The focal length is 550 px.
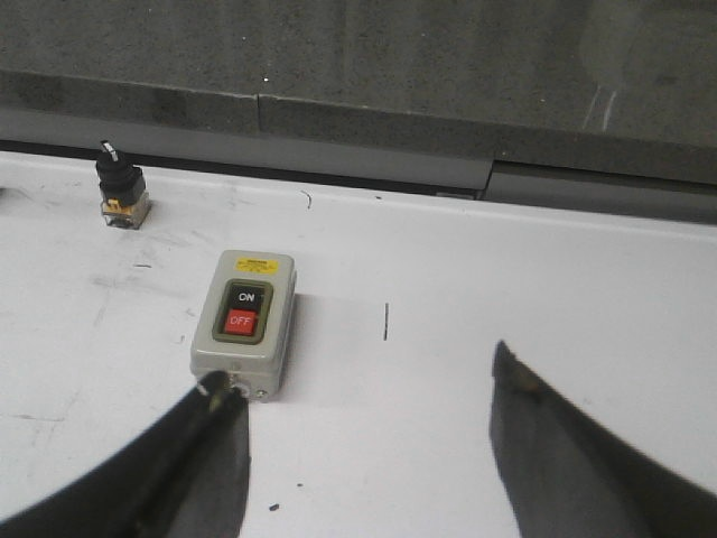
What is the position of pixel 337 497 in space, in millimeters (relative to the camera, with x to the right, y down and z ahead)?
(-11, 148, 342)

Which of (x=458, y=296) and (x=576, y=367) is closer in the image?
(x=576, y=367)

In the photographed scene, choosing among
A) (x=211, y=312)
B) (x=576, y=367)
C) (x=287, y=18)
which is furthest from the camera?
(x=287, y=18)

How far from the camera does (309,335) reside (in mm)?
425

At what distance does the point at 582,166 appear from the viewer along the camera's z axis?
510mm

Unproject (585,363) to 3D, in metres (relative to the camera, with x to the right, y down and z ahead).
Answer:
(0.177, 0.083, 0.428)

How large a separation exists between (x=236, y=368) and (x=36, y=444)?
0.438ft

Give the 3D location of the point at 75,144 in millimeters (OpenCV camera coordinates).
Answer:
(-278, -111, 553)

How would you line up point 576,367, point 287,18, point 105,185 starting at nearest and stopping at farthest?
point 576,367
point 105,185
point 287,18

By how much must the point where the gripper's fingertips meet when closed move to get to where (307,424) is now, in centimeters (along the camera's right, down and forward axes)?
(-3.5, 8.2, 25.7)

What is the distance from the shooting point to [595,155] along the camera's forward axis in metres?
0.499

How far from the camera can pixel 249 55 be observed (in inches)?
21.06

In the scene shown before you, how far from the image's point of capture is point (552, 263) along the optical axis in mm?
502

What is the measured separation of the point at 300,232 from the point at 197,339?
174mm

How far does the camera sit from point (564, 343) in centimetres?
44.1

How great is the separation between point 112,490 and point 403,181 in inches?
19.91

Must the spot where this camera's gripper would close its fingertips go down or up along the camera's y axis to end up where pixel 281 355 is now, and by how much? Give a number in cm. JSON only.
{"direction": "down", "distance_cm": 3.6}

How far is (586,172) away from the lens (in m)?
0.532

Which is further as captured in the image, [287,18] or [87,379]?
[287,18]

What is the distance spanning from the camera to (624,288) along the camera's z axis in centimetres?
48.7

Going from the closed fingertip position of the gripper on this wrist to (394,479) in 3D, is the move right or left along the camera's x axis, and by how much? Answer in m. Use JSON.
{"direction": "right", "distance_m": 0.022}

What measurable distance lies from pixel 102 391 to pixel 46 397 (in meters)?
0.035

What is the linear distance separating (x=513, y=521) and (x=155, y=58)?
0.478 meters

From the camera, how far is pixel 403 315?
17.62 inches

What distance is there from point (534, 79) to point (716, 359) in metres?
0.300

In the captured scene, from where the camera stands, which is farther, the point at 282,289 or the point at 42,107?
the point at 42,107

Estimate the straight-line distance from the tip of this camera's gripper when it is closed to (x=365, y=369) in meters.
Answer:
0.296
